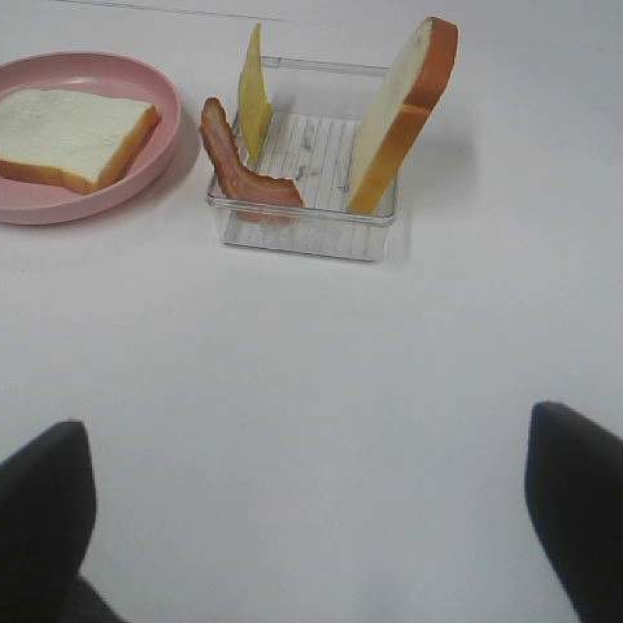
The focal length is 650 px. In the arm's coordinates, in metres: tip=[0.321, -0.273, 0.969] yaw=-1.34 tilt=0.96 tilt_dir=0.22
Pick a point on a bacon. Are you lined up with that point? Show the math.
Bacon: pixel (240, 182)
Where the gripper would land if lowered straight down: below the image
Error right in the image ~ -0.032 m
Error up in the image ~ 0.284 m
Image right, in the arm's axes = (cos(yaw), sin(yaw)) = (cos(-1.34), sin(-1.34)) = (0.229, -0.973)
Image up, in the arm's axes = (-sin(yaw), cos(yaw)) = (0.973, 0.229)
Move = error right * image right + error up * image up = -0.032 * (0.229, -0.973) + 0.284 * (0.973, 0.229) = (0.269, 0.096) m
Goal = tip + move = (0.321, -0.273) + (0.269, 0.096) = (0.590, -0.177) m
Distance to move = sqrt(0.269**2 + 0.096**2) = 0.286 m
Lined up (within 0.02 m)? 0.286 >= 0.02, so no
